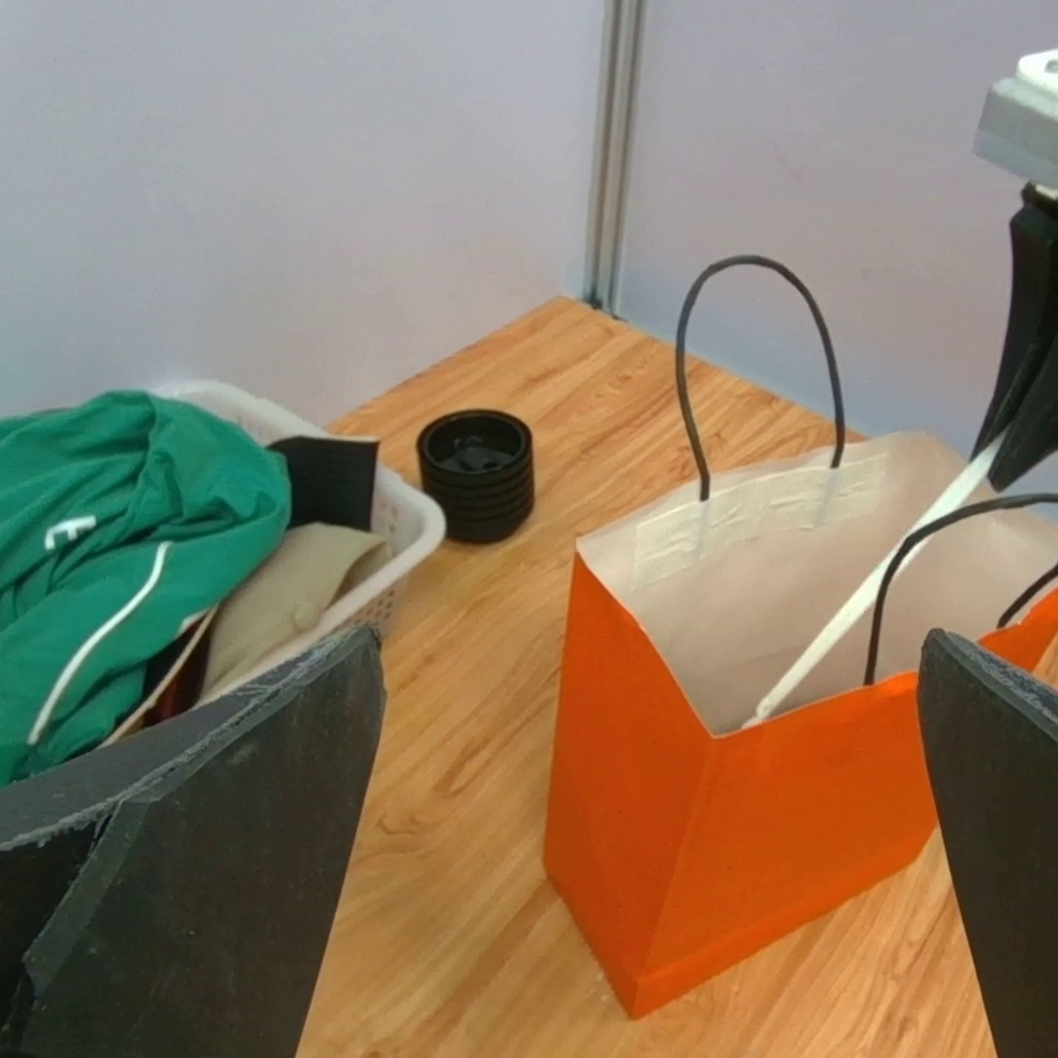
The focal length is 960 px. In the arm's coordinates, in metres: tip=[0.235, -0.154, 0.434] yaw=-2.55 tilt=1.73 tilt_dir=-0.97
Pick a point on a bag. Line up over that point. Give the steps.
Bag: at (729, 825)
Going straight down, the gripper lands: below the image
Error right in the image ≈ 0.052 m
Error up in the image ≈ 0.118 m
Image right, in the arm's axes = (cos(yaw), sin(yaw)) = (cos(-2.55), sin(-2.55)) = (-0.830, -0.558)
Image up, in the arm's axes = (-sin(yaw), cos(yaw)) = (0.558, -0.830)
Move = error right × image right + error up × image up = 0.052 × (-0.830, -0.558) + 0.118 × (0.558, -0.830) = (0.023, -0.127) m
Goal = tip + move = (0.235, -0.154) + (0.023, -0.127) = (0.258, -0.281) m
Distance to move = √(0.023² + (-0.127)²) = 0.129 m
Lined up before moving (within 0.02 m)? 0.129 ≥ 0.02, so no
